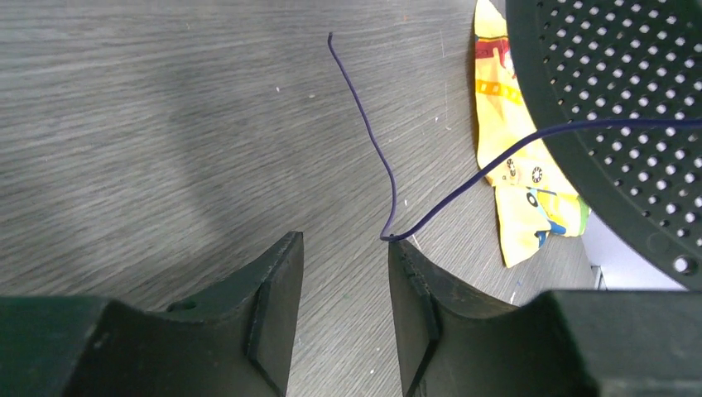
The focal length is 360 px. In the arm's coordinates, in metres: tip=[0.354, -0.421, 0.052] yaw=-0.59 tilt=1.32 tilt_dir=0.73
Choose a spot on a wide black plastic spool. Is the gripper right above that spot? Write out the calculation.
Wide black plastic spool: at (608, 53)
Where the gripper would land: (301, 253)
Error right in the image ≈ 0.005 m
Error up in the image ≈ 0.038 m
Image right, in the arm's axes = (cos(yaw), sin(yaw)) = (cos(-0.59), sin(-0.59)) = (0.831, -0.556)
Image up, in the arm's axes = (-sin(yaw), cos(yaw)) = (0.556, 0.831)
Move = error right * image right + error up * image up = 0.005 * (0.831, -0.556) + 0.038 * (0.556, 0.831) = (0.025, 0.029) m
Goal = tip + move = (0.354, -0.421) + (0.025, 0.029) = (0.379, -0.392) m
Length of the move = sqrt(0.025^2 + 0.029^2) = 0.038 m
Lined up (within 0.02 m)? 0.038 >= 0.02, so no
